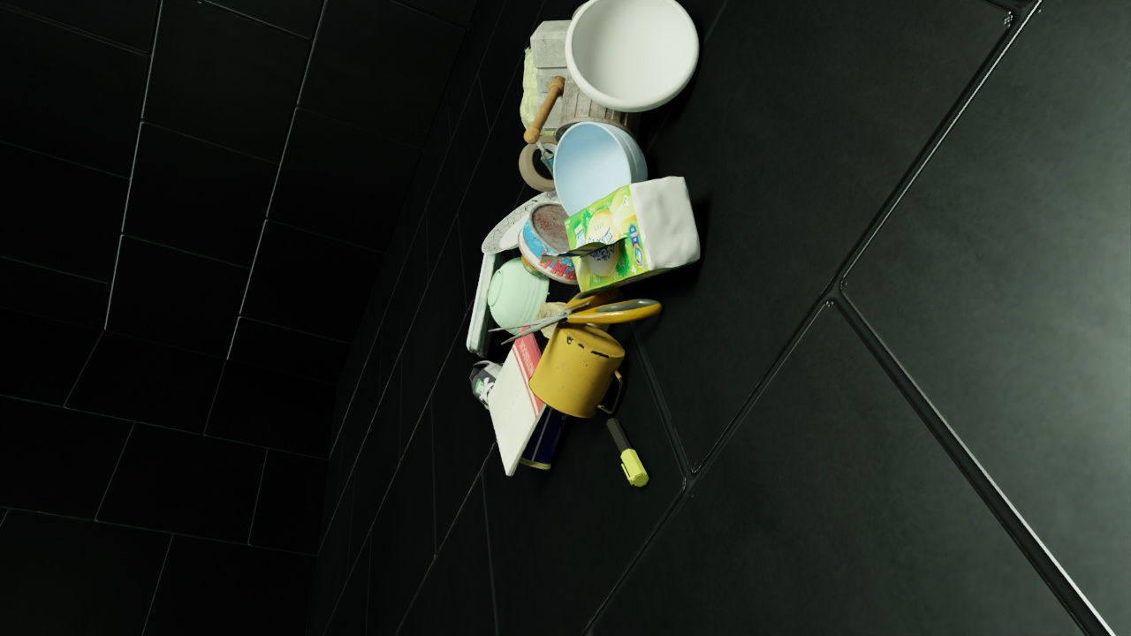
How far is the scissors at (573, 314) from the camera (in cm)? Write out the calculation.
Edge pixels: (516, 327), (659, 302)
Real size parallel to the image plane ≈ 18.5 cm
Size in the image = √((659 − 516)² + (327 − 302)²) = 145 px
Focal length ≈ 810 px
Distance from the camera = focal length × real size / size in the image = 810 × 18.5 / 145 = 103.3 cm
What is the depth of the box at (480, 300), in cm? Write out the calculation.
Edge pixels: (490, 253), (475, 354)
Real size parallel to the image plane ≈ 19.5 cm
Size in the image = √((490 − 475)² + (354 − 253)²) = 102 px
Distance from the camera = focal length × real size / size in the image = 810 × 19.5 / 102 = 154.9 cm
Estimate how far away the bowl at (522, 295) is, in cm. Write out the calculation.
Edge pixels: (540, 274), (501, 328)
Real size parallel to the image plane ≈ 11.6 cm
Size in the image = √((540 − 501)² + (328 − 274)²) = 67 px
Distance from the camera = focal length × real size / size in the image = 810 × 11.6 / 67 = 140.2 cm
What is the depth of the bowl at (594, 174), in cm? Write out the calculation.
Edge pixels: (554, 189), (640, 148)
Real size parallel to the image plane ≈ 13.2 cm
Size in the image = √((640 − 554)² + (189 − 148)²) = 95 px
Distance from the camera = focal length × real size / size in the image = 810 × 13.2 / 95 = 112.5 cm
